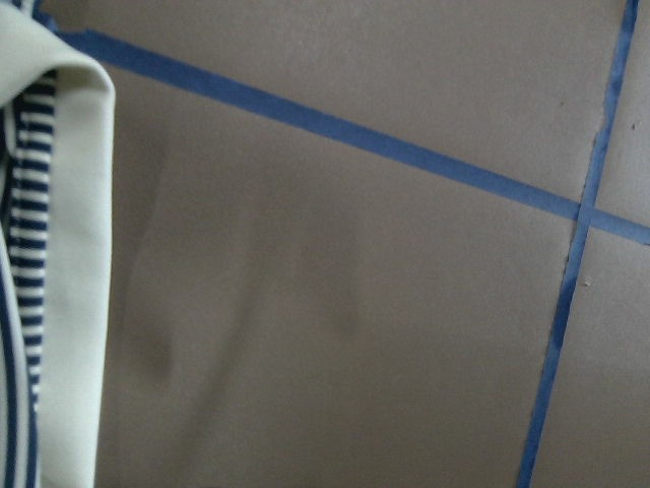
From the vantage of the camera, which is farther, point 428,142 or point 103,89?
point 428,142

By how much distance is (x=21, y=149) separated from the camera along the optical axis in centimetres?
15.7

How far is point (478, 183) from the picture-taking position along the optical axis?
0.236m

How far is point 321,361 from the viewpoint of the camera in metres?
0.212

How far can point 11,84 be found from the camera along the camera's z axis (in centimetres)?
14.6

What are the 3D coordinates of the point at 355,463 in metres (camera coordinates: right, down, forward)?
(0.014, 0.104, 0.222)

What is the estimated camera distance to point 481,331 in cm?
24.4

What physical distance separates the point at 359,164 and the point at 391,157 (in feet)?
0.055

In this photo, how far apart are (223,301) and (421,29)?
0.153 meters

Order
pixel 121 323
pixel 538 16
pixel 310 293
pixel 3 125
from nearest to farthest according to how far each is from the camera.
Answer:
pixel 3 125, pixel 121 323, pixel 310 293, pixel 538 16

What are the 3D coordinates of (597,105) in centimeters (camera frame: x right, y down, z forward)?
(15.1, -7.6, 26.1)

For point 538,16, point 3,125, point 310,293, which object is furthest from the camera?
point 538,16

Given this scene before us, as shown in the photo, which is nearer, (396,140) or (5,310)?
(5,310)

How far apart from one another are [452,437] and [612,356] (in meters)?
0.118

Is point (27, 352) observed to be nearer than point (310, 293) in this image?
Yes

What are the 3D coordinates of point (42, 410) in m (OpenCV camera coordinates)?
(-0.100, 0.059, 0.165)

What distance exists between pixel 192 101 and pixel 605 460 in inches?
12.11

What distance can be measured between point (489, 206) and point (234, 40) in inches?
5.70

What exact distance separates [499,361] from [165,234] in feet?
0.592

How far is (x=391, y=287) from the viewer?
0.729 feet

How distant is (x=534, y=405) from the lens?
0.855 ft

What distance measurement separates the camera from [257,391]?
0.664 ft

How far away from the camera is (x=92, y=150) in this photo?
165 mm
